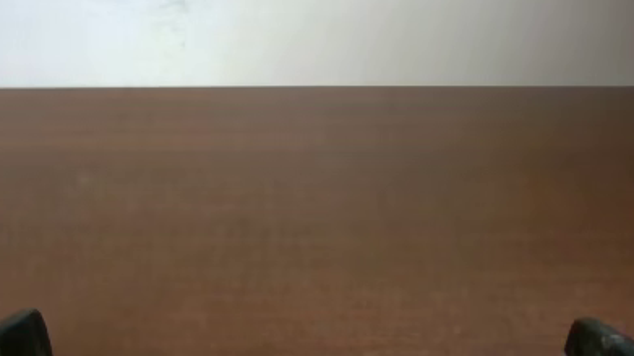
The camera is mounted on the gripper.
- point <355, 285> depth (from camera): 34.7 centimetres
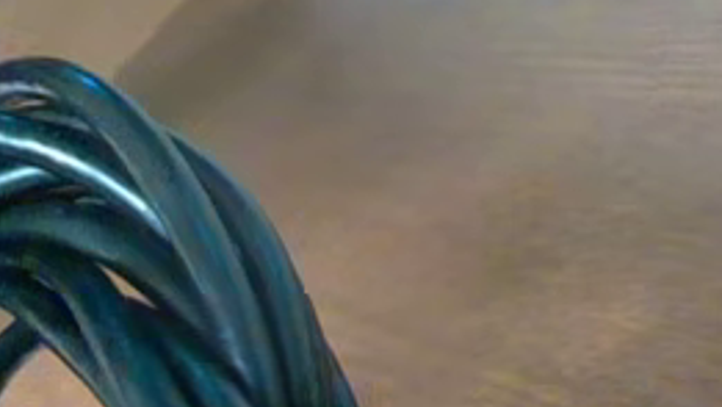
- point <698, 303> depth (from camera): 28.2 centimetres
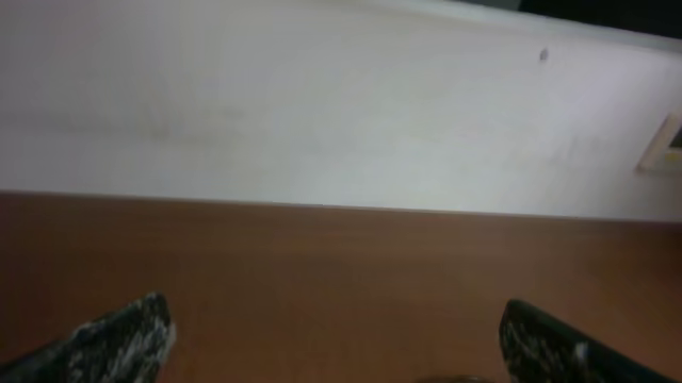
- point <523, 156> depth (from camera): 70.5 centimetres
